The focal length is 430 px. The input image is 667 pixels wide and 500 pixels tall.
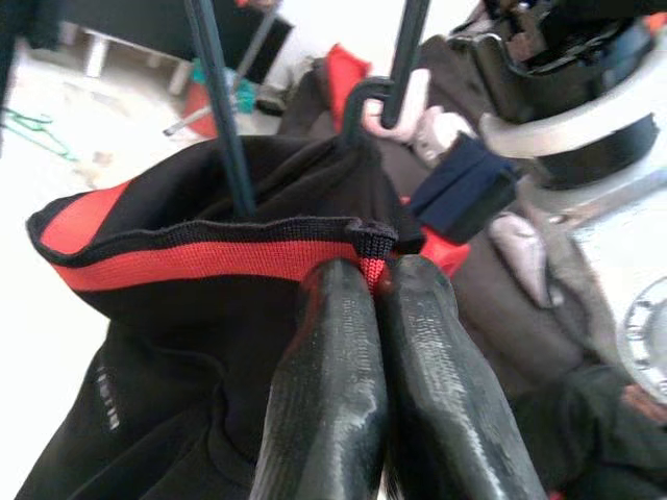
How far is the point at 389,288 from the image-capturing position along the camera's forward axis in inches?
3.05

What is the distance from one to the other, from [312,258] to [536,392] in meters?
0.96

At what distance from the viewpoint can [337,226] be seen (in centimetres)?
9.8

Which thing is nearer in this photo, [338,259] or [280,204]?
[338,259]

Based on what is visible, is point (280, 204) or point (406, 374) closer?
point (406, 374)

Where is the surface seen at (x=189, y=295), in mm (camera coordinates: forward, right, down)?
(129, -46, 14)

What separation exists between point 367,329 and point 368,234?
0.105 ft

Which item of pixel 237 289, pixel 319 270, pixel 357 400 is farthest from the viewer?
pixel 237 289

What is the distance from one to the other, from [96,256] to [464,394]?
0.12 m

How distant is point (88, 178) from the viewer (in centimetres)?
108.5

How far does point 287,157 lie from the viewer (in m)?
0.18

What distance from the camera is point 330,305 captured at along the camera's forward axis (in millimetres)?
69

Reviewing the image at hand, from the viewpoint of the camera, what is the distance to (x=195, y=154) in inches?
6.88

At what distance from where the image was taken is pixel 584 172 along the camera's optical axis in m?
0.15

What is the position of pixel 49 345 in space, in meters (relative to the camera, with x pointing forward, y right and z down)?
(0.850, -0.585, 0.192)

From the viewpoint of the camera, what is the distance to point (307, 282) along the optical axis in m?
0.08
